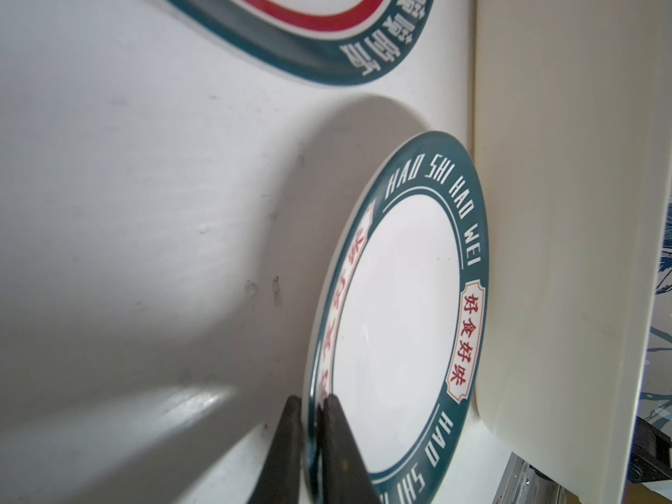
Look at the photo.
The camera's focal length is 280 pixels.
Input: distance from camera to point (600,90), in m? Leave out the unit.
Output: 0.149
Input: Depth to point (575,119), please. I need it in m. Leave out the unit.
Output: 0.160
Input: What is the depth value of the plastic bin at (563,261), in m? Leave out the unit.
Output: 0.181
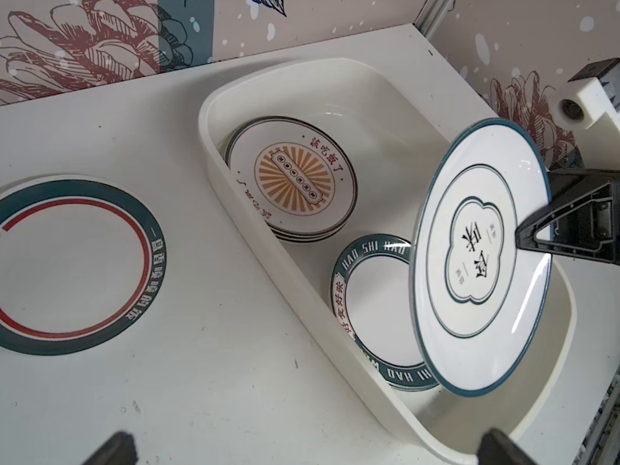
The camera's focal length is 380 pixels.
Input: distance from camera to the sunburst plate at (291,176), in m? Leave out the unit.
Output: 0.514
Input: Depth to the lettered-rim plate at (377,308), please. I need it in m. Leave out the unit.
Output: 0.473
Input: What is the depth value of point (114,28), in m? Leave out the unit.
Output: 0.478
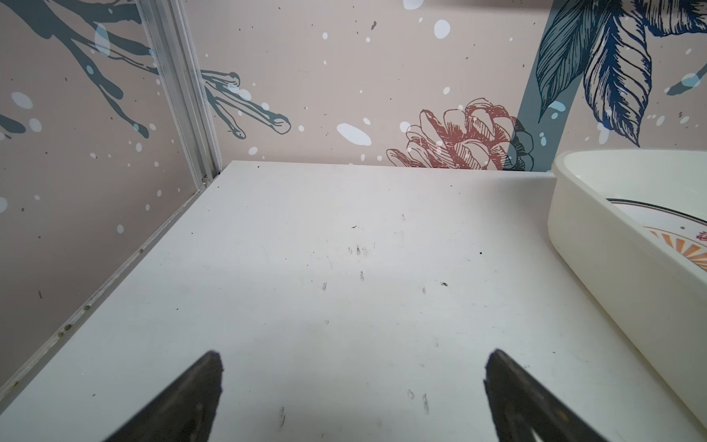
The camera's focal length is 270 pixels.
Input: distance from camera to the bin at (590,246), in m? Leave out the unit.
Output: 0.244
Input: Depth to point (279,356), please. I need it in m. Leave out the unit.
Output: 0.212
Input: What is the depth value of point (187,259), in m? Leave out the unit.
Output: 0.289
